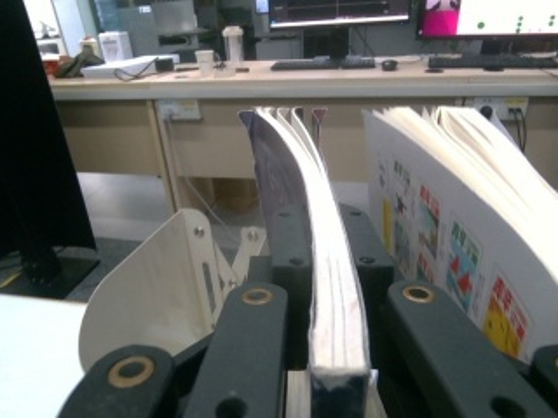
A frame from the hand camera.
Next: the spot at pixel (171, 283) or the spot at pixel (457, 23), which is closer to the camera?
The spot at pixel (171, 283).
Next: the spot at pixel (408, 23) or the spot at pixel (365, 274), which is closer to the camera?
The spot at pixel (365, 274).
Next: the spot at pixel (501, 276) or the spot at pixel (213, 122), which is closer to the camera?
The spot at pixel (501, 276).
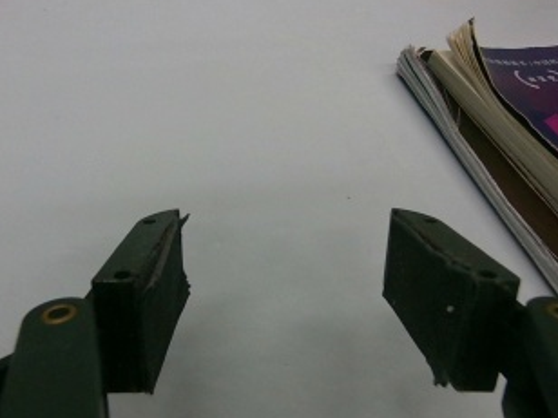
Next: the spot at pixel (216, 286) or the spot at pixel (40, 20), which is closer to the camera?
The spot at pixel (216, 286).
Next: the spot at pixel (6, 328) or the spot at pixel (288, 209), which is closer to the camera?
The spot at pixel (6, 328).
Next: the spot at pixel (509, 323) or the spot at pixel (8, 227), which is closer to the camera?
The spot at pixel (509, 323).
